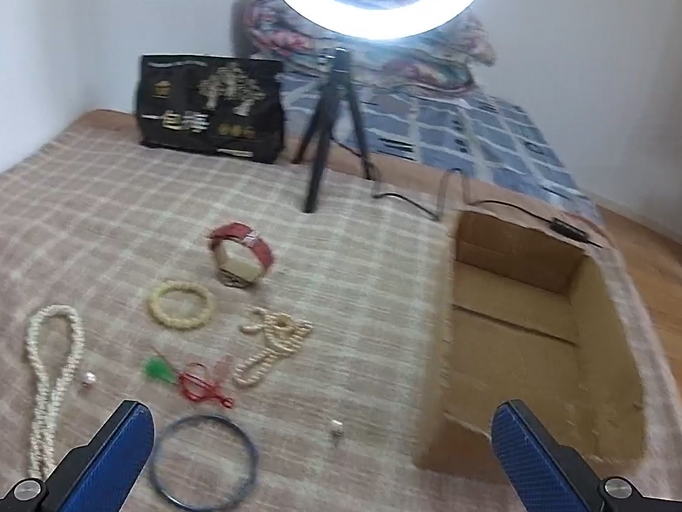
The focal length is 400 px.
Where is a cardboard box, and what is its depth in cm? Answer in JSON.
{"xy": [528, 325], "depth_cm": 34.8}
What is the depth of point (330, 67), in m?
0.424
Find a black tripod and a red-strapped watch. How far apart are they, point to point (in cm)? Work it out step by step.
Black tripod: pixel (340, 80), depth ≈ 42.9 cm
Red-strapped watch: pixel (238, 273), depth ≈ 35.3 cm
Difference in the image plane ≈ 24.8 cm
Depth difference = 42.9 − 35.3 = 7.6 cm
Straight-line distance = √(difference in the image plane² + depth difference²) = √(24.8² + 7.6²) = 25.9 cm
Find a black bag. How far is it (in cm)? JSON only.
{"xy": [198, 104], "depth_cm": 50.8}
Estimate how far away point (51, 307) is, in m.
0.292
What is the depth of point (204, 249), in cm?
38.3
